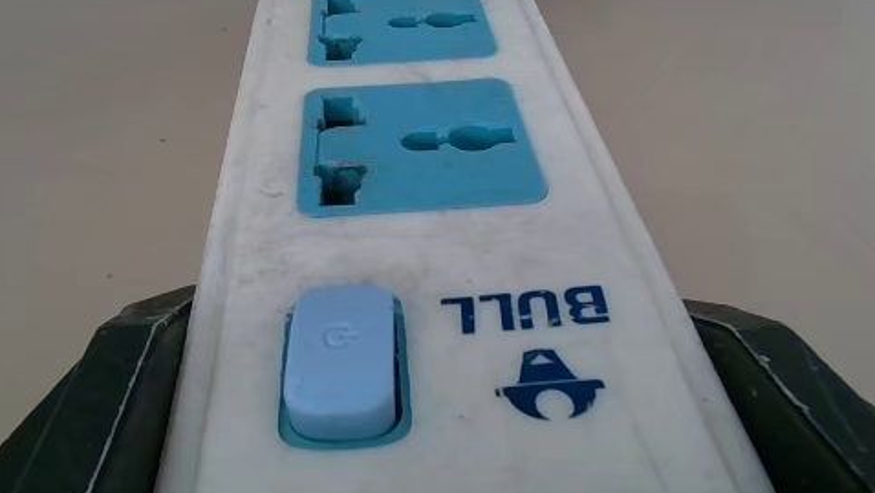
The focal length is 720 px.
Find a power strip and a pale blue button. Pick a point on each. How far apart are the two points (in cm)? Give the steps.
Power strip: at (453, 407), depth: about 6.9 cm
Pale blue button: at (343, 365), depth: about 6.8 cm
Gap across the image: about 1.1 cm
Depth gap = 6.9 - 6.8 = 0.1 cm
Straight-line distance = sqrt(gap across the image^2 + depth gap^2) = sqrt(1.1^2 + 0.1^2) = 1.1 cm
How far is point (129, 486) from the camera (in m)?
0.062
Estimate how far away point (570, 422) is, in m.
0.067
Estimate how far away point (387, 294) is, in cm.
7.4
